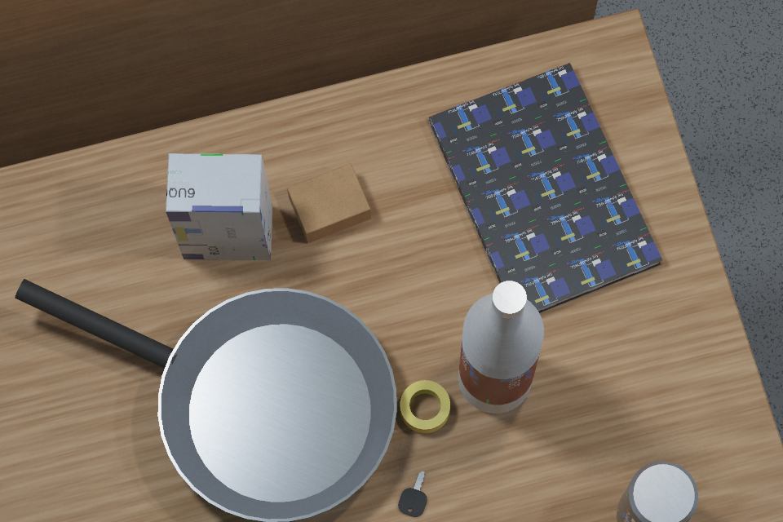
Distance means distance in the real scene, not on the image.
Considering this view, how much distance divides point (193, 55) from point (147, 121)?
0.175m

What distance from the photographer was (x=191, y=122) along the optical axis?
2.105m

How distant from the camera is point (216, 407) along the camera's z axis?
79.12 inches

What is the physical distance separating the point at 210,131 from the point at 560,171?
0.376m

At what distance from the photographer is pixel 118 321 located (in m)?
2.041

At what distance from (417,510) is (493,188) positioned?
348mm

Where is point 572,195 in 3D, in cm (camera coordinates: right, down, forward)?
(18.9, -6.9, 205.9)

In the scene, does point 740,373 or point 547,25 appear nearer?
point 740,373

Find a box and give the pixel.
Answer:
(329, 203)

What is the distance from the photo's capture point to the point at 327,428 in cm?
200.2

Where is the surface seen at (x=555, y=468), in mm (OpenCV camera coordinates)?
(167, 210, 1992)

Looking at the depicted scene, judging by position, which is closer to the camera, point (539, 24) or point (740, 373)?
point (740, 373)

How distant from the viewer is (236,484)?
198.6 centimetres

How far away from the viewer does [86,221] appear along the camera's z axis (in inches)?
81.64

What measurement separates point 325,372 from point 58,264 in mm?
305

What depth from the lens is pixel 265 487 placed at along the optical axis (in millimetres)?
1985

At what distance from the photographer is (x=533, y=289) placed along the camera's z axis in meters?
2.030

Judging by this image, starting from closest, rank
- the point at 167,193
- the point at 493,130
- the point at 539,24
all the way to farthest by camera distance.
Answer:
the point at 167,193 < the point at 493,130 < the point at 539,24
